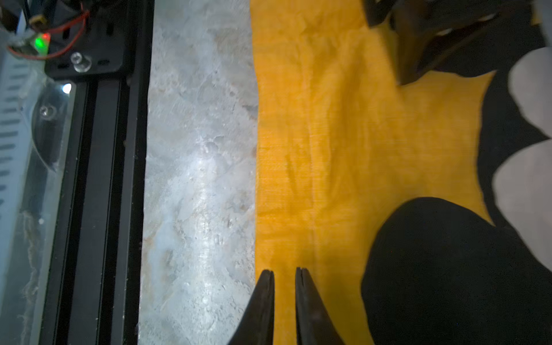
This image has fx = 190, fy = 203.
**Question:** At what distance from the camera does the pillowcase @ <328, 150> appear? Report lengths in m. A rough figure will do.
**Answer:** Approximately 0.15 meters

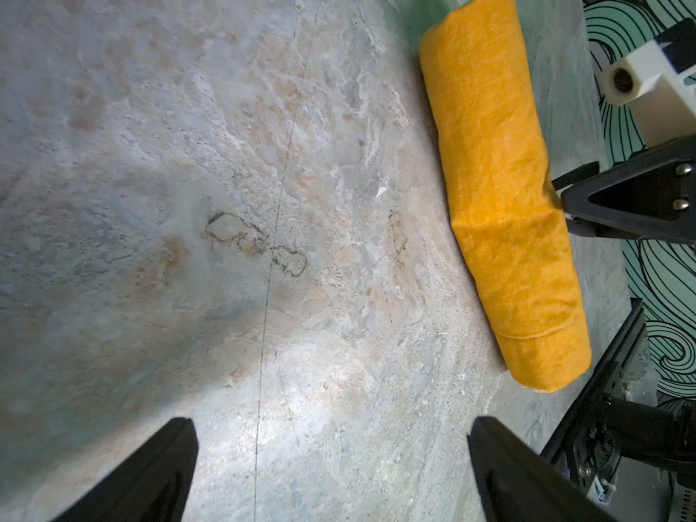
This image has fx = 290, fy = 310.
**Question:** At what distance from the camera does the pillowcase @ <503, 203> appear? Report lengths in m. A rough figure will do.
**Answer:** Approximately 0.22 meters

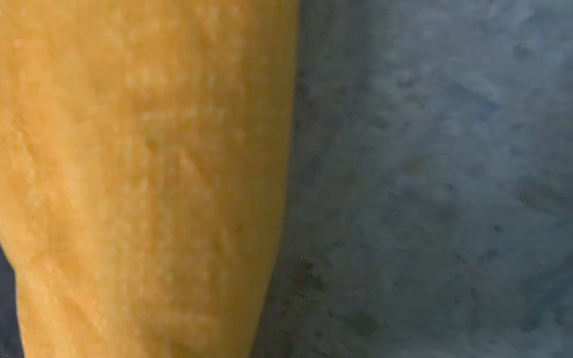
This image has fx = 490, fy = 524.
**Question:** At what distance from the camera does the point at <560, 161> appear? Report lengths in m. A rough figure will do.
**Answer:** Approximately 0.09 meters

